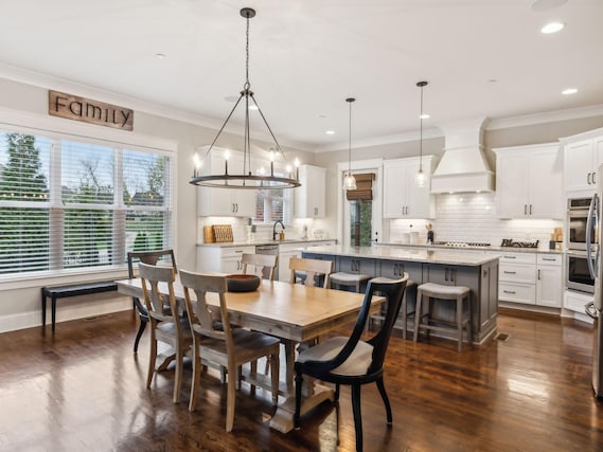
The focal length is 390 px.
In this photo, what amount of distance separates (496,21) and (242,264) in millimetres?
3215

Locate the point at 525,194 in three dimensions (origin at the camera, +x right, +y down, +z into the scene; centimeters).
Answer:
(337, -48, 601)

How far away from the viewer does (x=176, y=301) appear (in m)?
2.76

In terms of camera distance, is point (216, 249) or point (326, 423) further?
point (216, 249)

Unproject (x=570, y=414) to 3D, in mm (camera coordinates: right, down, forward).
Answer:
(1811, 1271, 2689)

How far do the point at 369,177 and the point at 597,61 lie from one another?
413cm

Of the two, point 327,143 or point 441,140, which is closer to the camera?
point 441,140

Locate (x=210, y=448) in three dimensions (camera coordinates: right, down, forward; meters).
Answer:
(-0.52, 1.26, 2.20)

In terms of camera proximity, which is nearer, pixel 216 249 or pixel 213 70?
pixel 213 70

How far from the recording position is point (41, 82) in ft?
14.4

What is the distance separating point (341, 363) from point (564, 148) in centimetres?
505

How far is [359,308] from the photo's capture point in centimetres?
259

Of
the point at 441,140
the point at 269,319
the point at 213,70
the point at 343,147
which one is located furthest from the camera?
the point at 343,147

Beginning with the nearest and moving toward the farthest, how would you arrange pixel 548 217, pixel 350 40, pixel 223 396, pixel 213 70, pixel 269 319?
1. pixel 269 319
2. pixel 223 396
3. pixel 350 40
4. pixel 213 70
5. pixel 548 217

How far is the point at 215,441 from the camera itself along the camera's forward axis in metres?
2.26

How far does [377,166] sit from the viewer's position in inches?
302

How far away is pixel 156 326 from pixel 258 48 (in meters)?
2.67

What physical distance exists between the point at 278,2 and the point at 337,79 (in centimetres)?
177

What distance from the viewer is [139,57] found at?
12.9ft

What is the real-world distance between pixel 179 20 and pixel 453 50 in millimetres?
2536

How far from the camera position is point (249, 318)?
2.37 m

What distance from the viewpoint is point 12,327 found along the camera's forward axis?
4292mm

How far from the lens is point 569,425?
2549 mm
